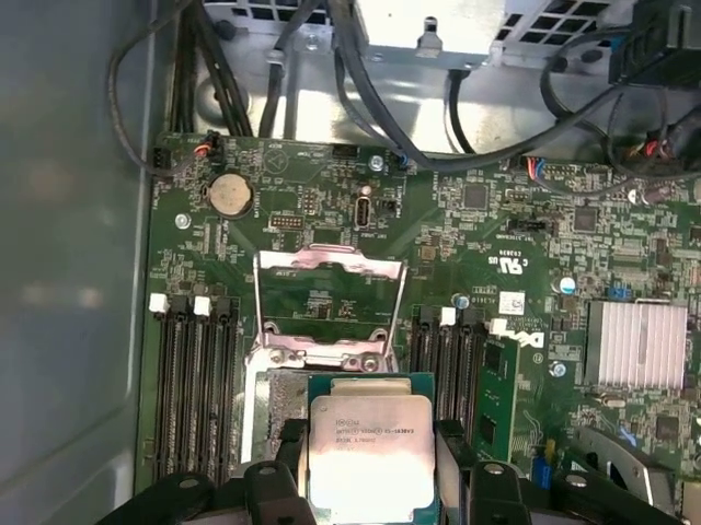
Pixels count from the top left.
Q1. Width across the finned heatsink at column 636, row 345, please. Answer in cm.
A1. Something like 4.9 cm.

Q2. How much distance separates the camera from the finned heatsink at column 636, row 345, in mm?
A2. About 214 mm from the camera.

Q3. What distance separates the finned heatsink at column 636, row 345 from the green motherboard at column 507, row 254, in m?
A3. I get 0.077 m.

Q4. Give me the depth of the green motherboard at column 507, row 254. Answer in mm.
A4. It's 222 mm away.

